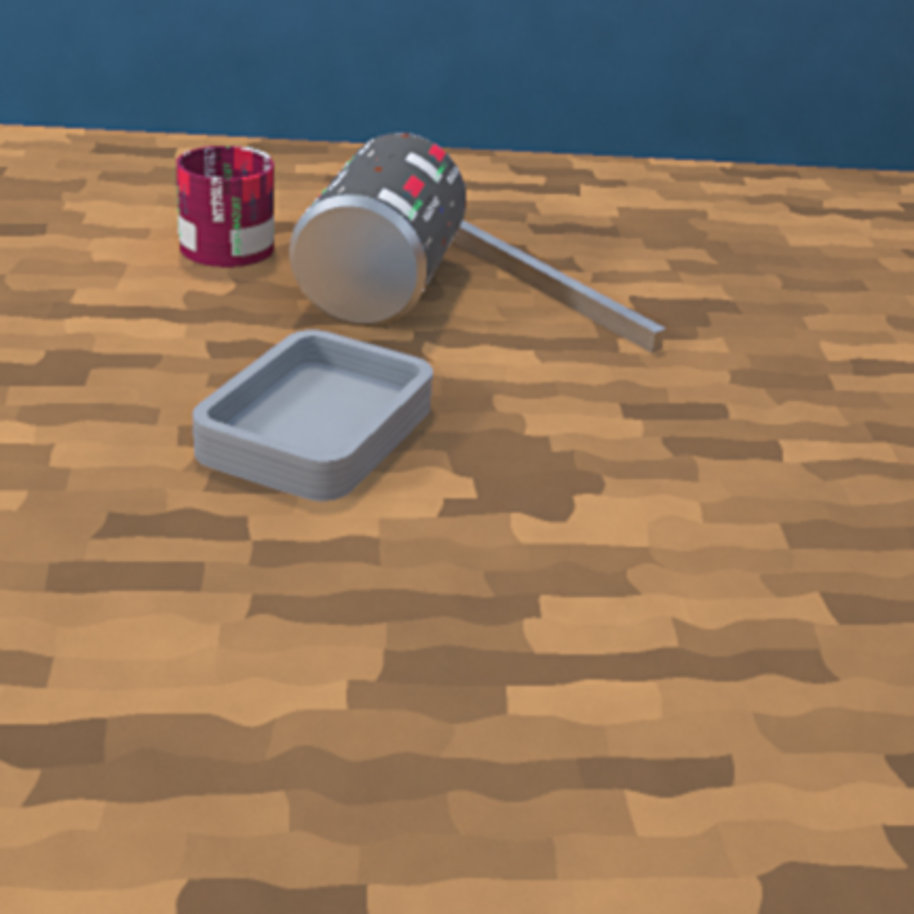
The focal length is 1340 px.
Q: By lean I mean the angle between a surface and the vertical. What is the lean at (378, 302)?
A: 0°
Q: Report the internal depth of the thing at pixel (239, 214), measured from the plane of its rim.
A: 2 in
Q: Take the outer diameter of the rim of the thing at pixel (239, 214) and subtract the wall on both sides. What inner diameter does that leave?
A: 2 in
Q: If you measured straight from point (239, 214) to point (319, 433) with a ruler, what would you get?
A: 8 in
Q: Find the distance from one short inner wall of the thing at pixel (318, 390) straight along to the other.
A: 4 in
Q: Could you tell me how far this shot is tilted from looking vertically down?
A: 57°
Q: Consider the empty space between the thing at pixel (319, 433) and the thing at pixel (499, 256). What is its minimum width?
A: 5 in
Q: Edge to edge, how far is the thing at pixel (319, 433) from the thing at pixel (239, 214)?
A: 5 in
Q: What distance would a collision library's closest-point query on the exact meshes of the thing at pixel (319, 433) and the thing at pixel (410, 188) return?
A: 2 in
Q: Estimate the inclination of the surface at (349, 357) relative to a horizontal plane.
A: 88°
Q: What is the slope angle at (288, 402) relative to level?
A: 0°
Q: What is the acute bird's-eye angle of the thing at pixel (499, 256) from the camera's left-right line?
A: 50°
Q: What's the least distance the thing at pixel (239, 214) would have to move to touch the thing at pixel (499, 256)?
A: 4 in
